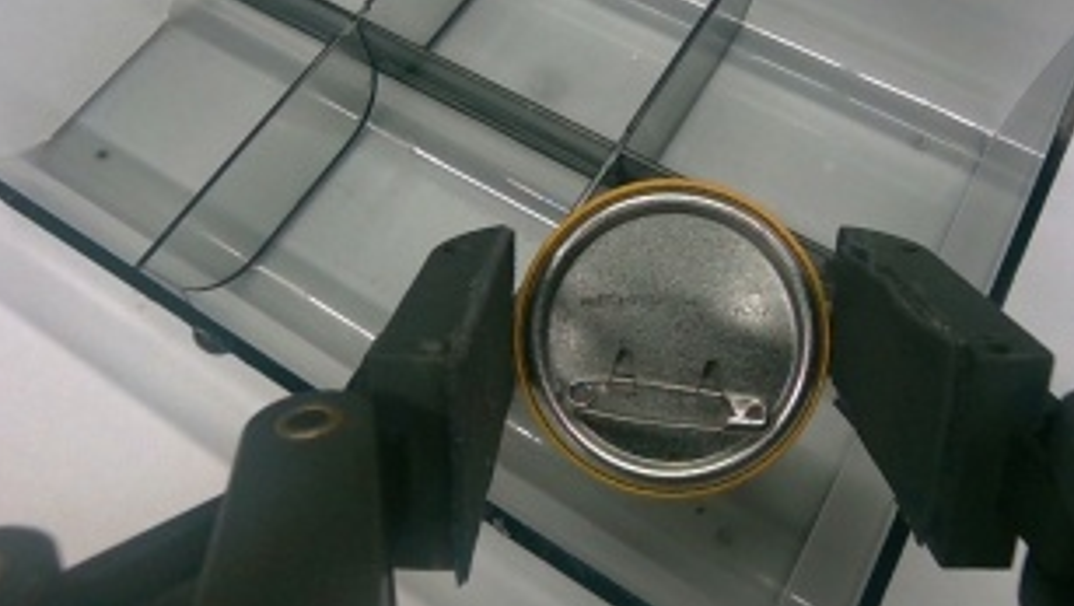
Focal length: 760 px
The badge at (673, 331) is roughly 37 millimeters across.
